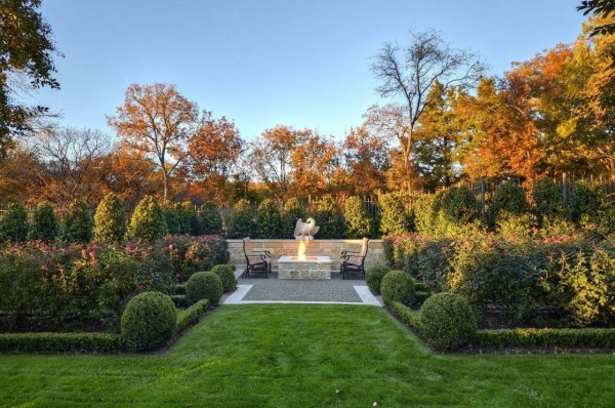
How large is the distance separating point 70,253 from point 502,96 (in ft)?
61.1

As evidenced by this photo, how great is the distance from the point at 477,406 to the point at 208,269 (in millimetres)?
7693

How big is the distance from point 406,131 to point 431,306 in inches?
800

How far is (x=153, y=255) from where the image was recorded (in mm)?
5707

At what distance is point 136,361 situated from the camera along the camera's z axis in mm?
4082

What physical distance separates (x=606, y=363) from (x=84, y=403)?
4.97 meters

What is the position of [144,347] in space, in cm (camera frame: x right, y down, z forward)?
(-190, 166, 439)

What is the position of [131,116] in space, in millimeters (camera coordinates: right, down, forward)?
(-10958, -5463, 23625)

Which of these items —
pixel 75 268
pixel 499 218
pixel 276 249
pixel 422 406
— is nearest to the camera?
pixel 422 406

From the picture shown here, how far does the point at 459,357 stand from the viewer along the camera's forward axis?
13.6ft

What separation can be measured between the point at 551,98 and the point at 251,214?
1207cm

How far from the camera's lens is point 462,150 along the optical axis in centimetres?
2330

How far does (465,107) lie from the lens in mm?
18984

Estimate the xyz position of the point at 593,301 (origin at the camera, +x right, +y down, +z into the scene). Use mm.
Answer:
(3458, 1181, 4574)

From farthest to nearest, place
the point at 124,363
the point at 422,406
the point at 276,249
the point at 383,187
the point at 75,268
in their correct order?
the point at 383,187, the point at 276,249, the point at 75,268, the point at 124,363, the point at 422,406

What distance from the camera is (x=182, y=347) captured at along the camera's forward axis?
15.0 ft

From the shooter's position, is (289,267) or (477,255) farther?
(289,267)

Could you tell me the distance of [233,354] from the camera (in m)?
4.20

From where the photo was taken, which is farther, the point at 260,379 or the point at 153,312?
the point at 153,312

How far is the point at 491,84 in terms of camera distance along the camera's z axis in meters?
18.6

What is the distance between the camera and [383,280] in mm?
6824

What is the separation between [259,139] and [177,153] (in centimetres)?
530
